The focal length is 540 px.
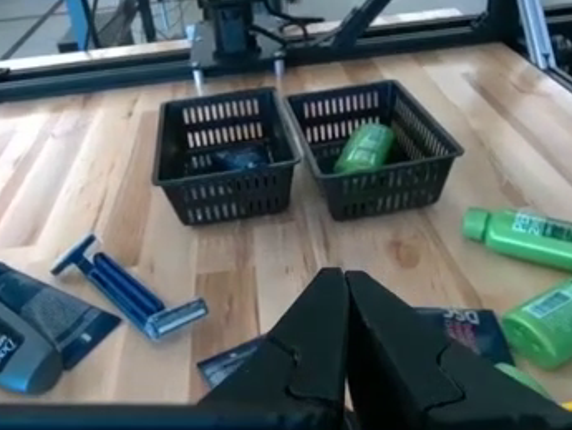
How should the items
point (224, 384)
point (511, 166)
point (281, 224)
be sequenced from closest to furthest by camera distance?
point (224, 384), point (281, 224), point (511, 166)

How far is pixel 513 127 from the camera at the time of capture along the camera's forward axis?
1.730 ft

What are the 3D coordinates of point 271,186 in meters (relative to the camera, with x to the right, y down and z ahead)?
(-0.011, -0.022, 0.416)

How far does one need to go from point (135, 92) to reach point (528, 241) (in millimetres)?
525

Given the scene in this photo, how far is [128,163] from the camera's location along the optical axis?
0.536m

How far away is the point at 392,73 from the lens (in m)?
0.668

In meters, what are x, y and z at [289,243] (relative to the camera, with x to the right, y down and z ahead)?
(0.003, 0.021, 0.409)

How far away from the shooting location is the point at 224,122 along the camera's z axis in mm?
529

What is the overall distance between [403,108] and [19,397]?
1.221 feet

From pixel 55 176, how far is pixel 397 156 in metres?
0.332

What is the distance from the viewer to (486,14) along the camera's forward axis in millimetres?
710

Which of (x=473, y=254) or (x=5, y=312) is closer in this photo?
(x=5, y=312)

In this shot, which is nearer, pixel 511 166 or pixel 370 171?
pixel 370 171

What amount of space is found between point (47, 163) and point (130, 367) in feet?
1.023

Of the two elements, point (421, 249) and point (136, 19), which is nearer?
point (421, 249)

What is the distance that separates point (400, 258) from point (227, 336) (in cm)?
13.4

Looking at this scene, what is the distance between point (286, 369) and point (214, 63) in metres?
0.677

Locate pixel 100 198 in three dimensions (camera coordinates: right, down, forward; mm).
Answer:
(-168, -15, 487)

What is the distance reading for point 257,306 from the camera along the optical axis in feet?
1.176

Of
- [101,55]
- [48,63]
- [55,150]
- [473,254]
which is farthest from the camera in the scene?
[101,55]

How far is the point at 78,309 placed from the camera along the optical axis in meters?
0.356

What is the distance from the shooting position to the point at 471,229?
37.9cm

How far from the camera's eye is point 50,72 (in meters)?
0.741
